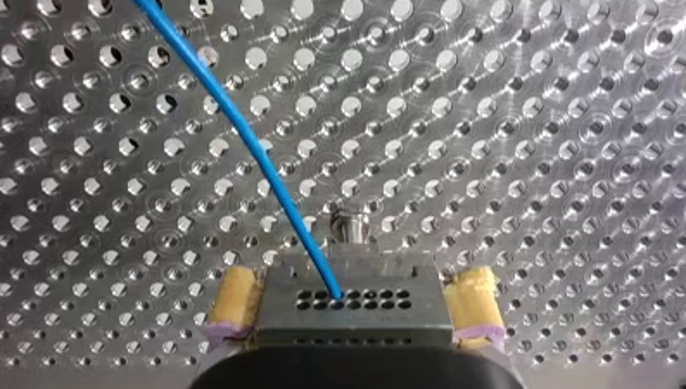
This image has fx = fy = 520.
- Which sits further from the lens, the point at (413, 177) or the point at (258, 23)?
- The point at (413, 177), it's more distant.
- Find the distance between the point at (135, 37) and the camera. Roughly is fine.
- About 215 millimetres.
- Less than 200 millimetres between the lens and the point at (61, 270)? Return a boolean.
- False
